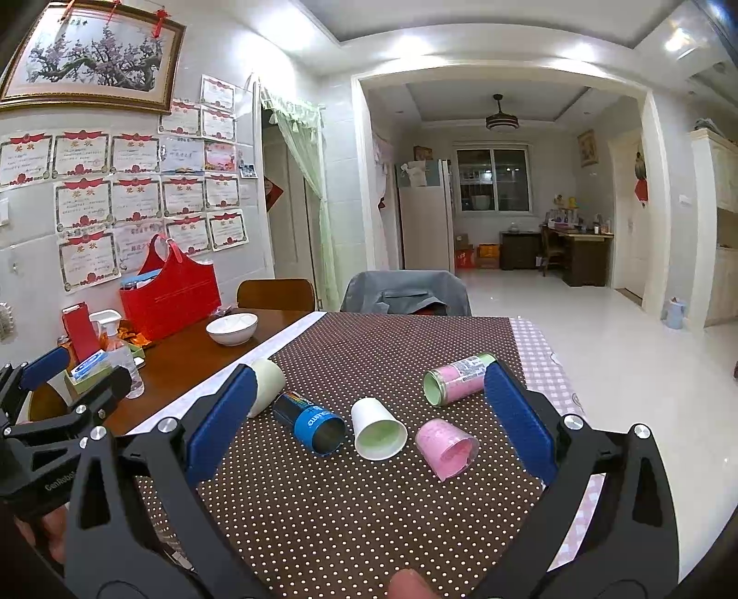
depth of the white cup near [378, 429] -> Roughly 367 mm
is the spot at [493, 290] further away than 2000 mm from cam -> Yes
Depth ordering question: the spot at [474, 449] in front of the spot at [252, 115] relative to the camera? -> Yes
Does the gap between the lens and the spot at [395, 171] exceed 2000 mm? -> Yes
Checking: how far is the spot at [447, 482] from my camera right now? -> Roughly 291 mm
